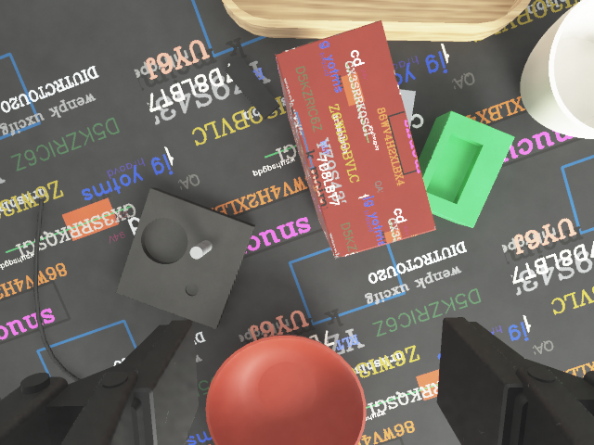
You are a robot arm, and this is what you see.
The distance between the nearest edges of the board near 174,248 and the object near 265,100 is 11.2 cm.
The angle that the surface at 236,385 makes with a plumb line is 53 deg.
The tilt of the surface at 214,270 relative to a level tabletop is 0 deg.
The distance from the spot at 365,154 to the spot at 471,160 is 22.0 cm.
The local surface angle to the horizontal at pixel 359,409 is 65 deg.
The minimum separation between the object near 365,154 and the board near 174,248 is 6.9 cm.
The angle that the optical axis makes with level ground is 83 deg.
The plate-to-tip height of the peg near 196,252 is 3.8 cm.
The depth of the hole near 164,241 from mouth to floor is 0.8 cm.
